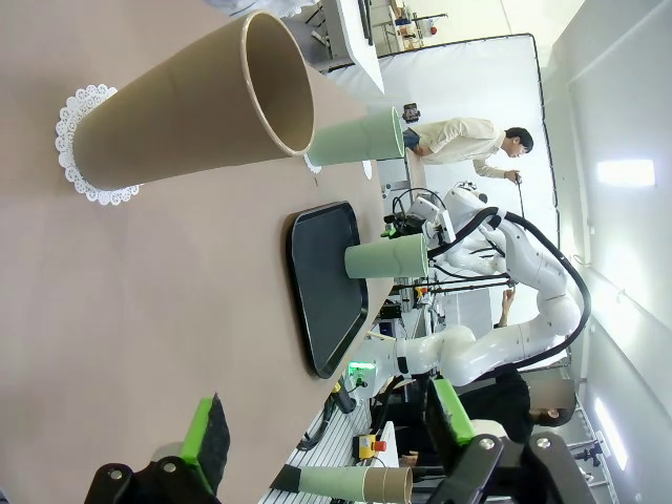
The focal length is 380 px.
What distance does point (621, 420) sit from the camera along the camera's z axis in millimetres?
2371

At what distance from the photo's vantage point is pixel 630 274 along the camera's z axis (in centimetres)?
243.7

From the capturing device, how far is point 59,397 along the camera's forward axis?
19.1 cm

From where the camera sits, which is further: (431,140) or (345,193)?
(431,140)

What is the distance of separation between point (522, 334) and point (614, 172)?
265.6 centimetres

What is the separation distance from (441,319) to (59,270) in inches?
112.49

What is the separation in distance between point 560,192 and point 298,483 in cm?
389.6

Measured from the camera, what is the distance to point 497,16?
12.917ft

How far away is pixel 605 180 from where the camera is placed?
2.784 meters

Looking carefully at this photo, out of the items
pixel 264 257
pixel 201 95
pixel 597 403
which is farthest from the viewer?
pixel 597 403

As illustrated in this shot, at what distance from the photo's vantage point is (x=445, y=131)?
251.2 centimetres

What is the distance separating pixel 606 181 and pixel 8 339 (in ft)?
12.534

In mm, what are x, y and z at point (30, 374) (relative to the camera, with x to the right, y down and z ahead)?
(-183, 71, 174)

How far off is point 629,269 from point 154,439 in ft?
11.209

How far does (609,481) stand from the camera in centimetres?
207.8

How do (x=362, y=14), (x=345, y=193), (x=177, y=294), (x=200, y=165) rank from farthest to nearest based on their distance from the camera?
(x=362, y=14) > (x=345, y=193) > (x=177, y=294) > (x=200, y=165)

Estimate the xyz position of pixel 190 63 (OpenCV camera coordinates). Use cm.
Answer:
(-7.1, -9.9, 16.7)

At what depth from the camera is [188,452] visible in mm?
93

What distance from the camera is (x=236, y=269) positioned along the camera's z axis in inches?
16.23

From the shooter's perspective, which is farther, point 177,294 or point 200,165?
point 177,294

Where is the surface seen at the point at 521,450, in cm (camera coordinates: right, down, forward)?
(5.4, 5.4, 8.9)

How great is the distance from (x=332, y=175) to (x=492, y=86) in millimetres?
3185

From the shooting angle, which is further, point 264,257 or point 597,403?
point 597,403
